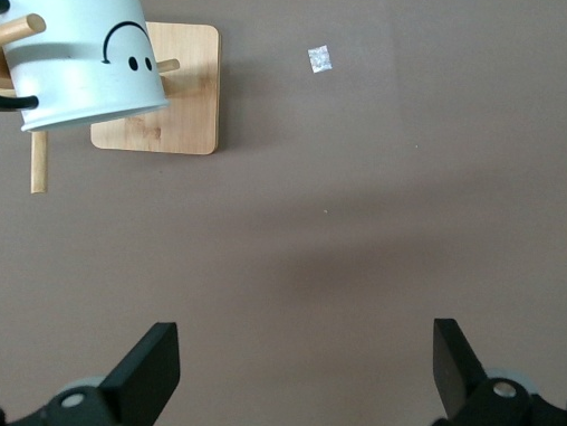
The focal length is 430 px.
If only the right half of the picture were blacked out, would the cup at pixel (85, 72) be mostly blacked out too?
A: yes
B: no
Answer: B
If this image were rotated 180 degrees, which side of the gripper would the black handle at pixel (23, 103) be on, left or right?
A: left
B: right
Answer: B
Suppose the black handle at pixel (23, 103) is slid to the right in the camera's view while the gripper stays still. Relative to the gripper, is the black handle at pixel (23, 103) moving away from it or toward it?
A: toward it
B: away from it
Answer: A
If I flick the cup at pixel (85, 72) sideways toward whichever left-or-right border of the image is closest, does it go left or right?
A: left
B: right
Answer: A
